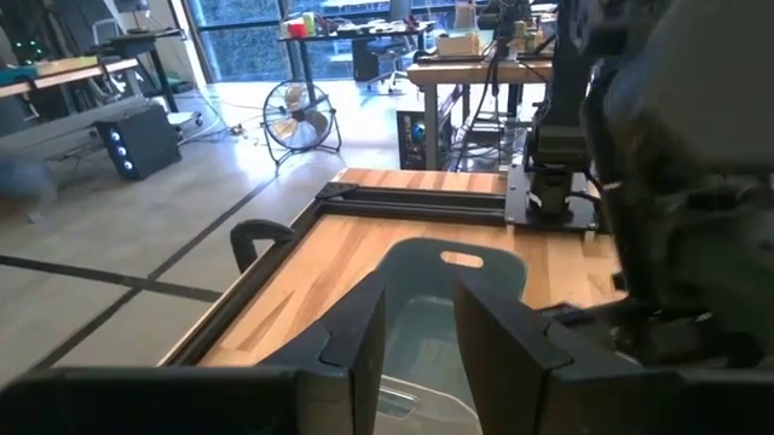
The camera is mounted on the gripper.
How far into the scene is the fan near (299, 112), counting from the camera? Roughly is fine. 3.35 meters.
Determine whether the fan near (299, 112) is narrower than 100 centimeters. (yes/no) Yes.
